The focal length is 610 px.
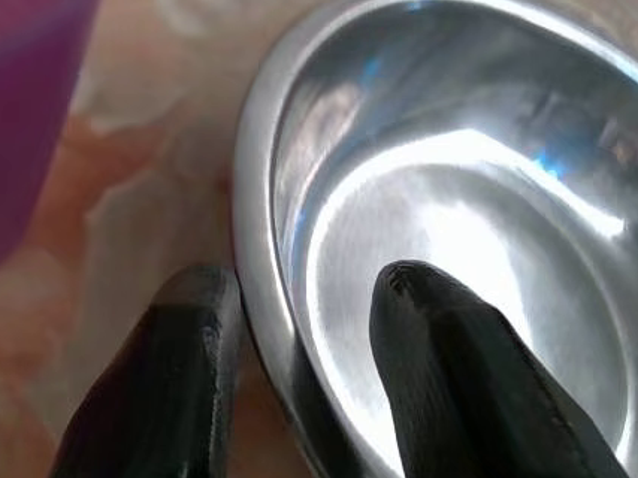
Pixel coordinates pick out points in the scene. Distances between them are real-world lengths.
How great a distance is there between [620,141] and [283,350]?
149 millimetres

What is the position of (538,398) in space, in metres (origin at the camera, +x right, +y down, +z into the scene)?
(0.023, 0.017, 0.067)

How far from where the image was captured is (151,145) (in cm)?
16.2

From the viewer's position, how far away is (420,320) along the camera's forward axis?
8.3 cm

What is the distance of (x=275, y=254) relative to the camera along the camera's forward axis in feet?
0.392

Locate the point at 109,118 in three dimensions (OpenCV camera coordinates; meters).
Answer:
(-0.057, -0.033, 0.160)

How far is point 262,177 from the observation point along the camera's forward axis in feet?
0.396

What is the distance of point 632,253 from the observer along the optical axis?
205 mm

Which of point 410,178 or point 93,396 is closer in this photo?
point 93,396

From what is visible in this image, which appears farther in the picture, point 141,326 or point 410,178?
point 410,178

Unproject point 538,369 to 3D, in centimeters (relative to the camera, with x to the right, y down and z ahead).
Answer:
(2.5, 1.5, 7.2)

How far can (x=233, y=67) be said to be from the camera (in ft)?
0.611

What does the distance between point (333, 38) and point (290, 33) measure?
0.015 m

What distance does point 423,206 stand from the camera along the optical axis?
7.51 inches

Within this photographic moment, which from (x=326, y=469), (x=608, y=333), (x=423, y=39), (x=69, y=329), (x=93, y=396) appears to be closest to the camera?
(x=93, y=396)

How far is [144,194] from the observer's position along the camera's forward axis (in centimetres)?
15.4

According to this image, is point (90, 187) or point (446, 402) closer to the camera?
point (446, 402)

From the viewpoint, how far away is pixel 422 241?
0.185m

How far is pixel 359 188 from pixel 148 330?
0.380 ft

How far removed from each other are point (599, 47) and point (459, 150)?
50 millimetres

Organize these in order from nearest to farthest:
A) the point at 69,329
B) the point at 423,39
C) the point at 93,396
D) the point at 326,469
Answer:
the point at 93,396 < the point at 326,469 < the point at 69,329 < the point at 423,39

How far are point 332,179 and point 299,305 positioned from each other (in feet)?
0.132

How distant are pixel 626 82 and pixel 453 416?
159mm
